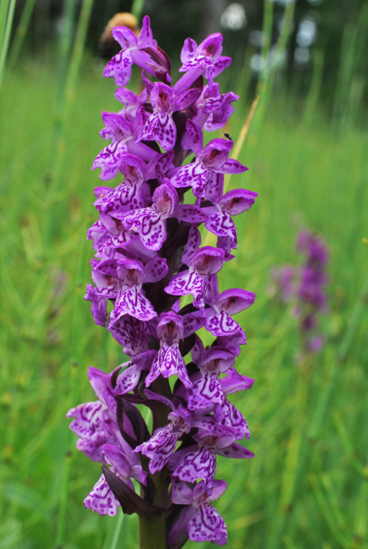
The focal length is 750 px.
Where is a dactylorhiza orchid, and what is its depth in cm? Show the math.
Position in the image: (307, 288)
Edges: (305, 230), (307, 353)
Size in the image = √((307 − 305)² + (353 − 230)²) = 123 px
Actual size ≈ 9.2 cm
Depth = focal length × actual size / size in the image = 750 × 9.2 / 123 = 56.1 cm
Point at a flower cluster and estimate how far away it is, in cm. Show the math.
Position in the image: (158, 292)
Edges: (146, 16), (171, 543)
Size in the image = √((171 − 146)² + (543 − 16)²) = 528 px
Actual size ≈ 14.7 cm
Depth = focal length × actual size / size in the image = 750 × 14.7 / 528 = 20.9 cm
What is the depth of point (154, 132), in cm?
20.5
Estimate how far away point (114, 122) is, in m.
0.214
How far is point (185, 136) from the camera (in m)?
0.214
